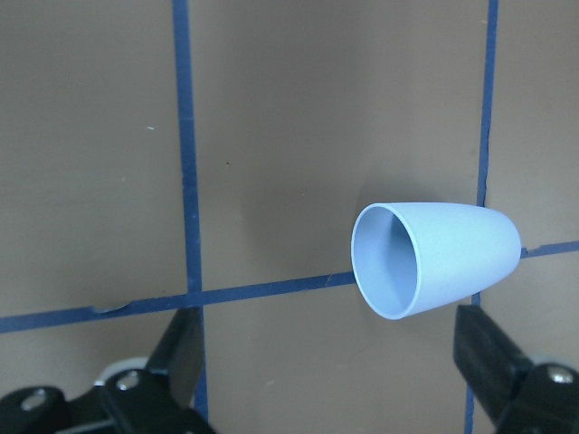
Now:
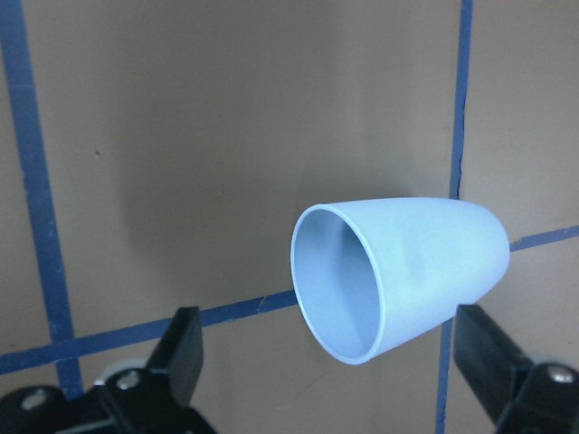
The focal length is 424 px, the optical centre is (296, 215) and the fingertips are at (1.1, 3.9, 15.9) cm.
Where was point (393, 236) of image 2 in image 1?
[430, 229]
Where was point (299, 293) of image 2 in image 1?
[358, 271]
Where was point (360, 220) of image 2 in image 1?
[407, 215]
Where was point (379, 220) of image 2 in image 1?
[421, 217]
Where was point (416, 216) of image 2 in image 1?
[449, 216]
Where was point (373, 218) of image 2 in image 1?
[416, 215]
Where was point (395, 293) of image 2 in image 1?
[429, 271]
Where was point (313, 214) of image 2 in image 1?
[371, 210]
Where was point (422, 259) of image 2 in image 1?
[452, 248]
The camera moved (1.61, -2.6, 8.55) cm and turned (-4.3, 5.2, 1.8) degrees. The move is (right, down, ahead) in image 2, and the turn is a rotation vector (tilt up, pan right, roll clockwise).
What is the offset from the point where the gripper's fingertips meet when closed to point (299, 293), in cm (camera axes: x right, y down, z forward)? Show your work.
Match in image 1: (358, 271)
Lens distortion: small
Without the rotation = (358, 271) rotated by (4.3, -5.2, -1.8) degrees = (320, 237)
Parallax in y = 237 - 293 = -56 px
Pixels from centre = 237 - 215 = 22 px
Depth = (focal length * move down - pixels from centre * move ahead) / parallax = (424 * (-2.6) - 22 * 8.55) / (-56) = (-1102.4 - 188.1) / (-56) = -1290.5 / (-56) = 23.0 cm
Right of the camera = (x - centre x) * depth / focal length = (299 - 296) * 23.0 / 424 = 0.2 cm
Down from the camera = (y - centre y) * depth / focal length = (293 - 215) * 23.0 / 424 = 4.2 cm
Offset = (right, down, depth) - fingertips = (0.2, 4.2, 23.0) - (1.1, 3.9, 15.9) = (-0.9, 0.3, 7.1) cm
Between the fingers? no
